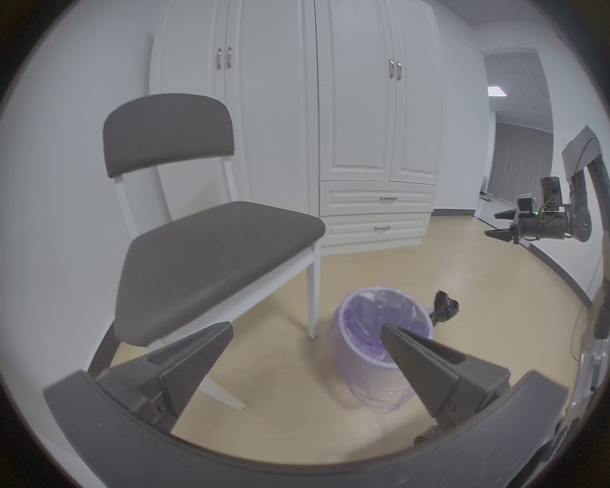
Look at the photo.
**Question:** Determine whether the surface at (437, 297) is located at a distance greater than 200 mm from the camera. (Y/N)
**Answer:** Y.

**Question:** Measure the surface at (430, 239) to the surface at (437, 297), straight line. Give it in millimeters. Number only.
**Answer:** 900

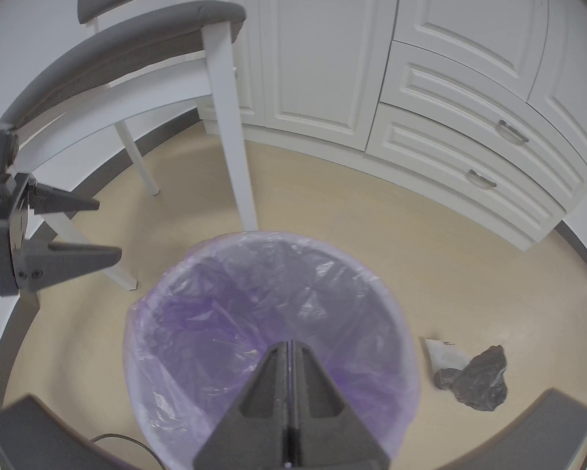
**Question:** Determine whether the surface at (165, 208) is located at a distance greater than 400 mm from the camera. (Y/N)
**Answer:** Y.

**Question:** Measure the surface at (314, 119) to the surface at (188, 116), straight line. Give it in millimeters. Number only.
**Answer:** 810

